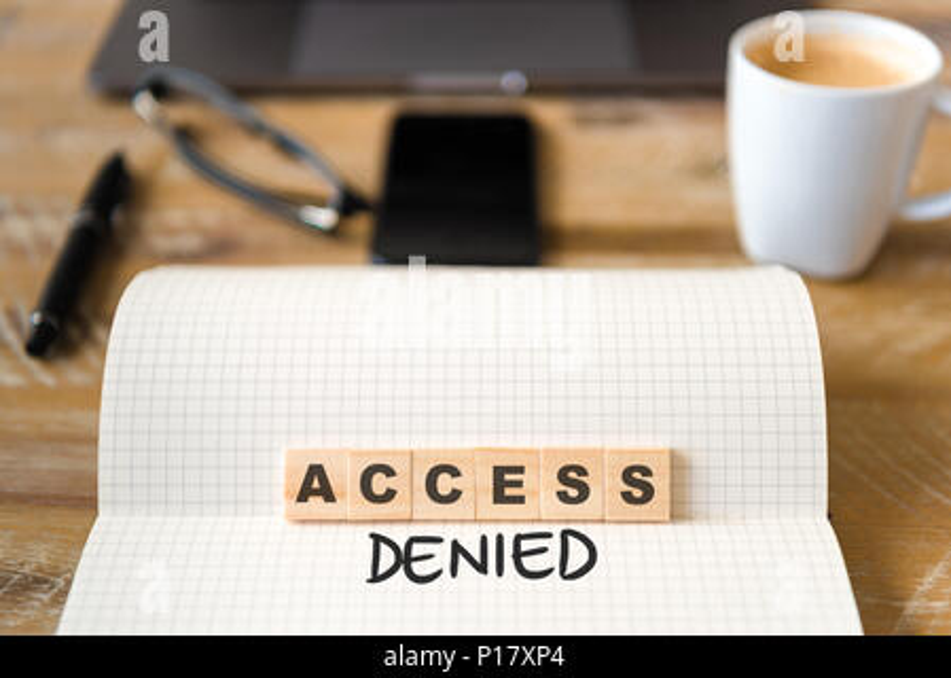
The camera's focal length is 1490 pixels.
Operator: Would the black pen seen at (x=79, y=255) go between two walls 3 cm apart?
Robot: Yep.
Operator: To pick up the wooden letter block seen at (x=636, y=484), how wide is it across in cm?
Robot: 2.1 cm, roughly.
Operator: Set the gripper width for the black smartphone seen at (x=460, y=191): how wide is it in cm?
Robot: The black smartphone seen at (x=460, y=191): about 6.8 cm.
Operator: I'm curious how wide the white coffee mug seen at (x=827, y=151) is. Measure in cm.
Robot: Best guess: 8.5 cm.
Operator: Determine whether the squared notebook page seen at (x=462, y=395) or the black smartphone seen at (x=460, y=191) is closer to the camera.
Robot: Closer: the squared notebook page
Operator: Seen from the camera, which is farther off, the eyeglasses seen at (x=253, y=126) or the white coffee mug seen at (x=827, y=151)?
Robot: The eyeglasses lies farther out.
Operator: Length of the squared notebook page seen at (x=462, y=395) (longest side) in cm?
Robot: Roughly 23.1 cm.
